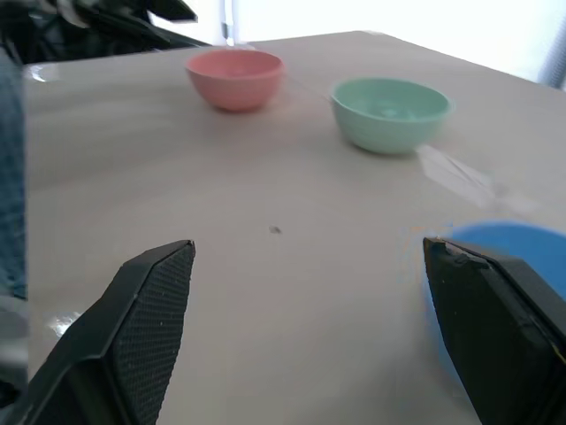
- depth of the spot at pixel [523, 321] (centimetres): 6.2
- distance to the spot at pixel [298, 243] minus distance to the spot at pixel [467, 373] (centimetres): 20.7
- the spot at pixel [439, 296] vs the spot at pixel [300, 162] farther: spot at pixel [300, 162]
- the spot at pixel [36, 309] vs the spot at pixel [343, 127] nearer camera: spot at pixel [36, 309]
- the spot at pixel [300, 162]–the spot at pixel [523, 321] distance (centimetres): 32.7
